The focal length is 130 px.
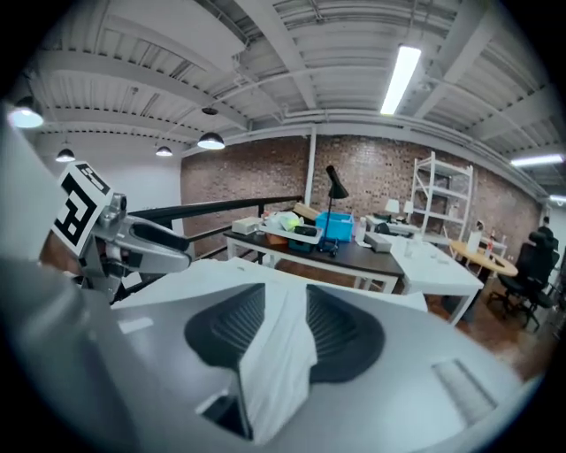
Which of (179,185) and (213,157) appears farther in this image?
(179,185)

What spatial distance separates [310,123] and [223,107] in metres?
1.954

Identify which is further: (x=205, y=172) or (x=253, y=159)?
(x=205, y=172)

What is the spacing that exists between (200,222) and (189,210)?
4801mm

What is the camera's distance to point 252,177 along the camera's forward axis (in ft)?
11.208

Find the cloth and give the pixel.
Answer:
(279, 353)

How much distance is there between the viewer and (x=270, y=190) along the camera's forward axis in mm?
3263

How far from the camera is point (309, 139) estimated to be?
266.6 centimetres

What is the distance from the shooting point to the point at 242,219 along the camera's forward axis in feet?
3.476

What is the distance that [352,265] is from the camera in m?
0.626

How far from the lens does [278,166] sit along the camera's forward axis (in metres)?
3.077

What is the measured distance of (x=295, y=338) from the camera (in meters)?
0.262

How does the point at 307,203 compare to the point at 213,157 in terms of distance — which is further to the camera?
the point at 213,157

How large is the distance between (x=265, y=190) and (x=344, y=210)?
192.9 cm

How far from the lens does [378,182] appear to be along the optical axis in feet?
7.419

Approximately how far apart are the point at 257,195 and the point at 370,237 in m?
2.986

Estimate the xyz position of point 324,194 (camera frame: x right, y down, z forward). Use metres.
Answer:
(0.847, -0.569, 2.748)

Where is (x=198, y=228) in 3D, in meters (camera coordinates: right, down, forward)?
(-3.472, 0.318, 4.852)
